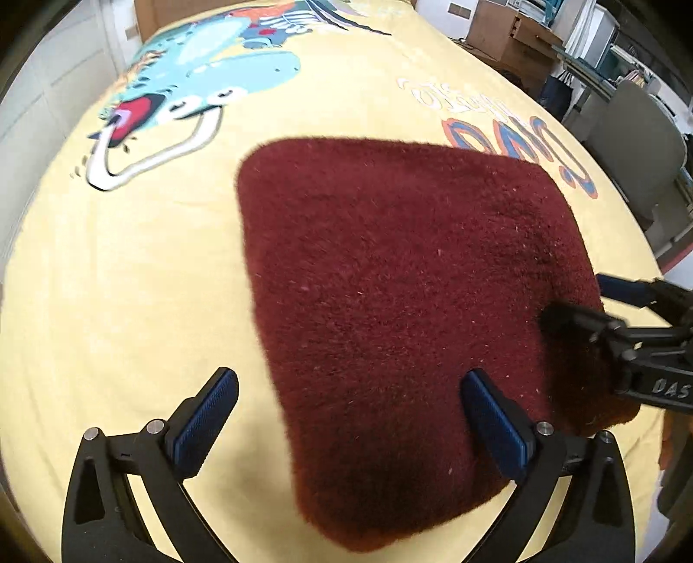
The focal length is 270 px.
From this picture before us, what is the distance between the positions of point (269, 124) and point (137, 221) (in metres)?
0.18

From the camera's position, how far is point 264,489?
0.411ft

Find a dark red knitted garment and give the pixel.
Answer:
(402,282)

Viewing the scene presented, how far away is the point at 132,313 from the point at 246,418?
0.419 feet

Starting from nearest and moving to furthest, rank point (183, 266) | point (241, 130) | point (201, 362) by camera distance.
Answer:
point (201, 362) < point (183, 266) < point (241, 130)

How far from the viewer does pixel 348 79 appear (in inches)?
12.69

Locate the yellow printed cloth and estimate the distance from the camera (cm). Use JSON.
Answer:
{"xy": [129, 282], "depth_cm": 17.1}

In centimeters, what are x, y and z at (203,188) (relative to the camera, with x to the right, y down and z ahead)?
(-13.7, -9.7, 21.0)

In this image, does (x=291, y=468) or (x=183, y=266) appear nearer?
(x=291, y=468)

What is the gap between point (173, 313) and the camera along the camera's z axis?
166 mm

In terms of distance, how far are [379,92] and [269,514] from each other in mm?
475

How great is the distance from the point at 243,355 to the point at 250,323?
0.02 meters

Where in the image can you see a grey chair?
(637, 143)

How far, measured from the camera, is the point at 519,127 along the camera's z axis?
32.2 centimetres

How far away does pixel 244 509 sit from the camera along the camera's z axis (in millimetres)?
117

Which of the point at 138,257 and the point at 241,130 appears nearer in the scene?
the point at 138,257

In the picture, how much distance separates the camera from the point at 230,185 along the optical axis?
21.2cm

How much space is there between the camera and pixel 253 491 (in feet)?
0.41

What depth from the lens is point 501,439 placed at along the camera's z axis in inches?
2.74

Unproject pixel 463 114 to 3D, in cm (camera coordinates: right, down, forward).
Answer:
(16.4, -25.8, 30.0)
